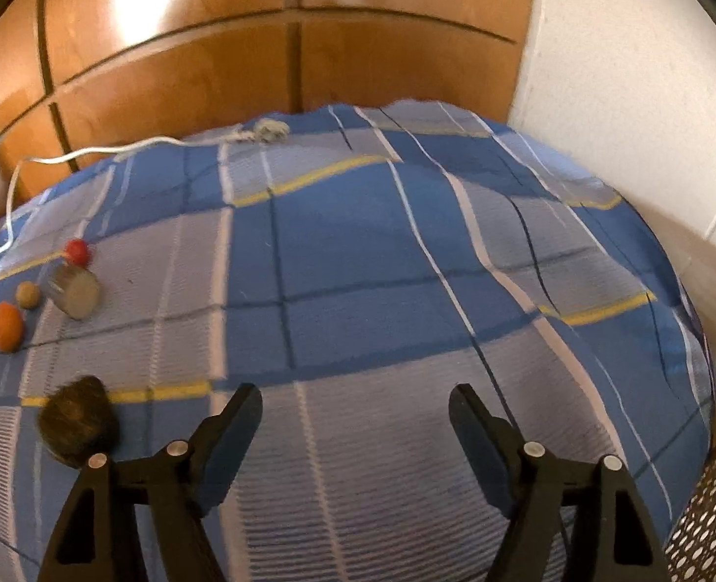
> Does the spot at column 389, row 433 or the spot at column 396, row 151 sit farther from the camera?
The spot at column 396, row 151.
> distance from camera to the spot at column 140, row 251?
18.4 centimetres.
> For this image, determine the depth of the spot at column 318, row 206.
21.0 centimetres.
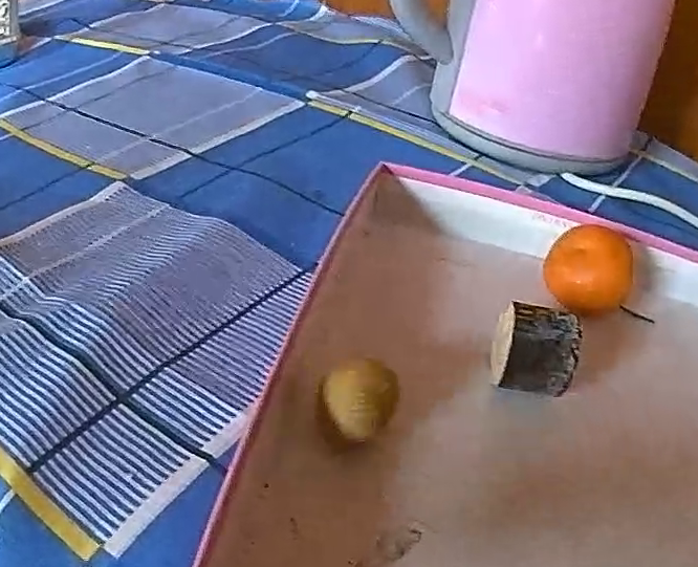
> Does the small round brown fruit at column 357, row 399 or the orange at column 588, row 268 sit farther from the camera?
The orange.
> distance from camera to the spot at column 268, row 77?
47.9 centimetres.
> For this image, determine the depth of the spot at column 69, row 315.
23.3 centimetres.
